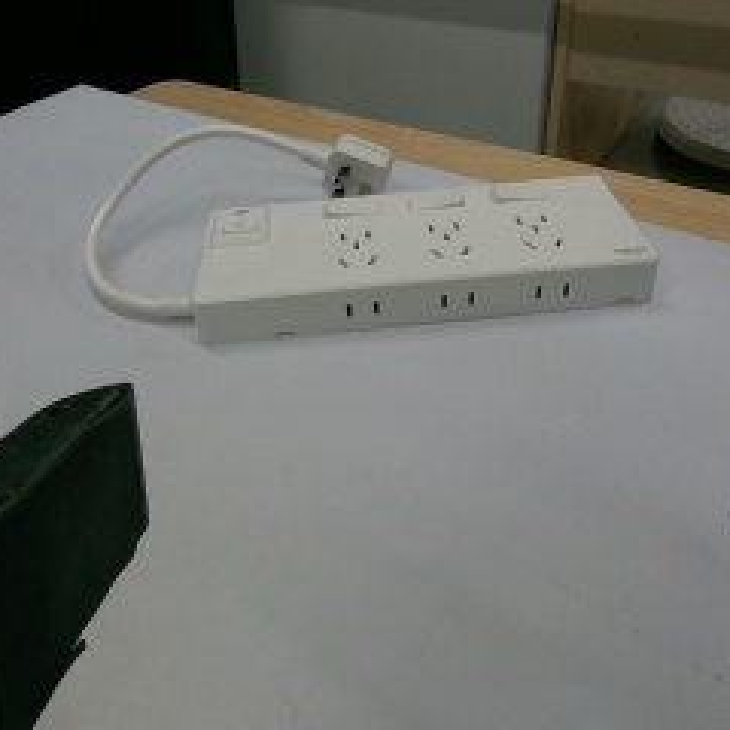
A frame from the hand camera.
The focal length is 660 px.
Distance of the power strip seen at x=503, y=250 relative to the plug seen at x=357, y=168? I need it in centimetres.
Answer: 11.4
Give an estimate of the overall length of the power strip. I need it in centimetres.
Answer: 20.6
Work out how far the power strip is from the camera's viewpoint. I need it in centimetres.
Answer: 30.8
